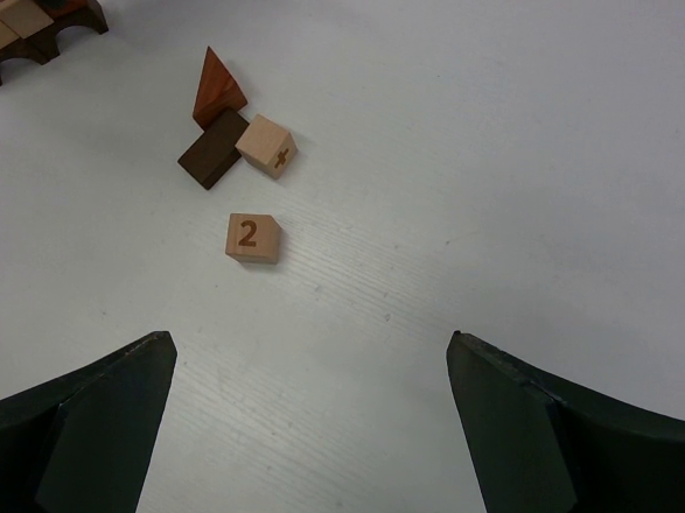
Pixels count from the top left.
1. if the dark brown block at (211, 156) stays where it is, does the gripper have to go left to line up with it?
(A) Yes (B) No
(A)
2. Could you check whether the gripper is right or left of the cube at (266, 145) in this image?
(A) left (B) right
(B)
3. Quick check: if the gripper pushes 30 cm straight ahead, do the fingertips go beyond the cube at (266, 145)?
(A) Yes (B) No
(A)
